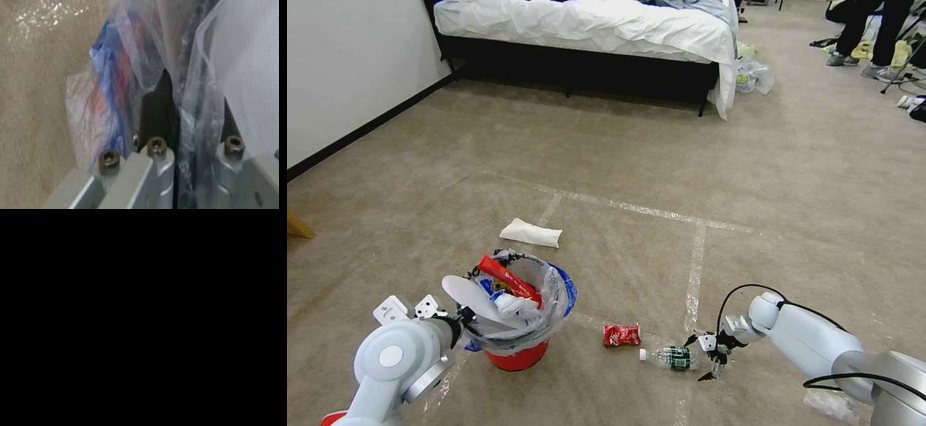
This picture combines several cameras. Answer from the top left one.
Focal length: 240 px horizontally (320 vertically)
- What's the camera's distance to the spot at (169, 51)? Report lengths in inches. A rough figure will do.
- 5 inches
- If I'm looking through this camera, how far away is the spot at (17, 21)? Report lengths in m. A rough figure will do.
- 0.40 metres
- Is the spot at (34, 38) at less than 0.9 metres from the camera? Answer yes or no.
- yes
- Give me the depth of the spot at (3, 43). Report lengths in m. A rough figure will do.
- 0.40 metres
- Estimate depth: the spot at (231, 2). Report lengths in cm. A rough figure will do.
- 13 centimetres
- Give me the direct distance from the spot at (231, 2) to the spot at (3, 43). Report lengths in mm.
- 378 millimetres
